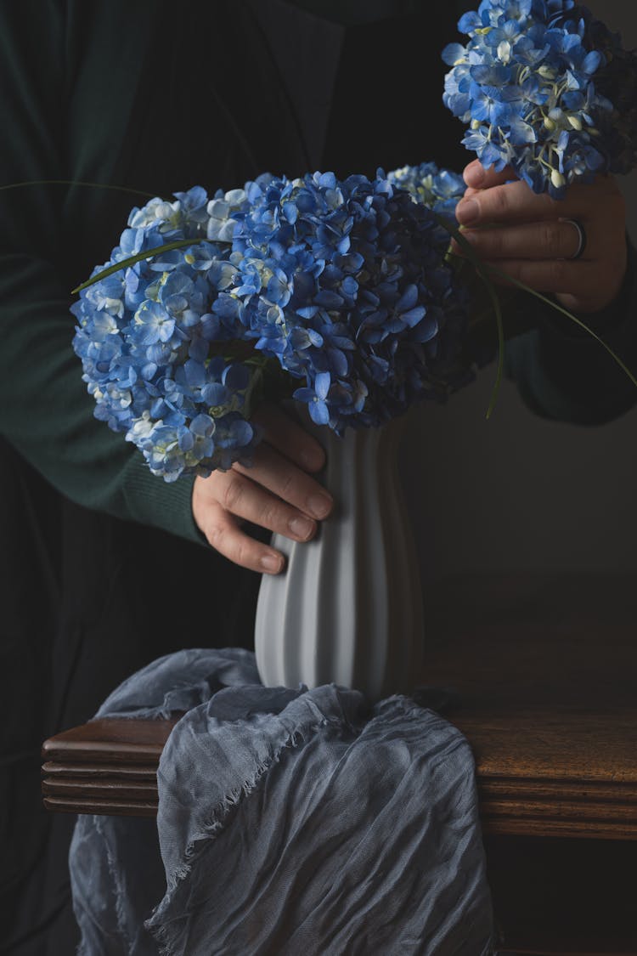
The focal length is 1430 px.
In reality, the white ribbed vase is 12.2 centimeters wide.
The white ribbed vase lies at roughly 110.7 centimeters from the camera.
The estimated depth of the bouquet of flowers seen at (273, 311) from the camera is 97.2 centimeters.
